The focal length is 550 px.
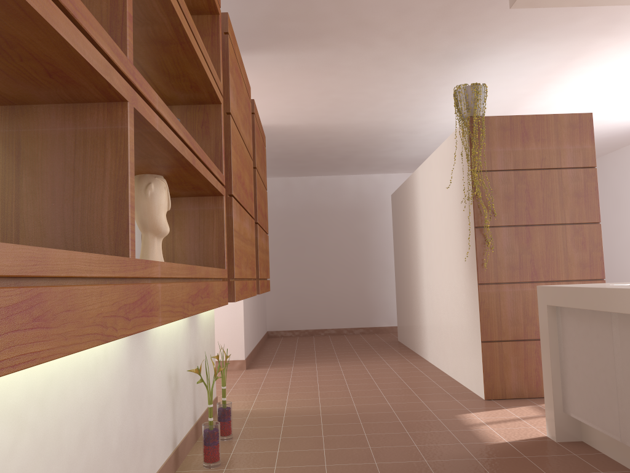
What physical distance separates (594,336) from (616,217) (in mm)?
5971

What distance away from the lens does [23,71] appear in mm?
781

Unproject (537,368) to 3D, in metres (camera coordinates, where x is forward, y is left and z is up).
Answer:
(3.79, -1.54, -0.92)

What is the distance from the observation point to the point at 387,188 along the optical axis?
8.65 meters

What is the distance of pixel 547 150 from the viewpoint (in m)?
3.91

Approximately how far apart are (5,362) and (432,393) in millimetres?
3849

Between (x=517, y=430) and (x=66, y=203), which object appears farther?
(x=517, y=430)

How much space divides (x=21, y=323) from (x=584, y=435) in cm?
293

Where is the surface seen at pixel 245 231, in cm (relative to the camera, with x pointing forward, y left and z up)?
(261, 33, 3)

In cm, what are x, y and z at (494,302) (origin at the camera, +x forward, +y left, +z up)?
(382, -126, -46)

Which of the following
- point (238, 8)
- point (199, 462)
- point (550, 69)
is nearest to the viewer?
point (199, 462)

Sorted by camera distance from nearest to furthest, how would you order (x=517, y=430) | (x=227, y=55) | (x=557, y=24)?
(x=227, y=55) < (x=517, y=430) < (x=557, y=24)

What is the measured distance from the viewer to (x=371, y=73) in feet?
14.3

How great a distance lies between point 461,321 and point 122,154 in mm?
3768

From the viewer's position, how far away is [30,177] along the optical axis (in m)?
0.91

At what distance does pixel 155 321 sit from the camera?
1039mm

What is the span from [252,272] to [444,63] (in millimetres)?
2413

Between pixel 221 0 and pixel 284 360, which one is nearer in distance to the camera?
pixel 221 0

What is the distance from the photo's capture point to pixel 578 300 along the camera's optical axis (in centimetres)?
251

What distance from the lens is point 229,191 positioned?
222 cm

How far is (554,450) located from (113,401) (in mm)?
2092

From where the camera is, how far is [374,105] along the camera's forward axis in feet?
16.9

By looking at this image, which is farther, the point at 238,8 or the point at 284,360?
the point at 284,360
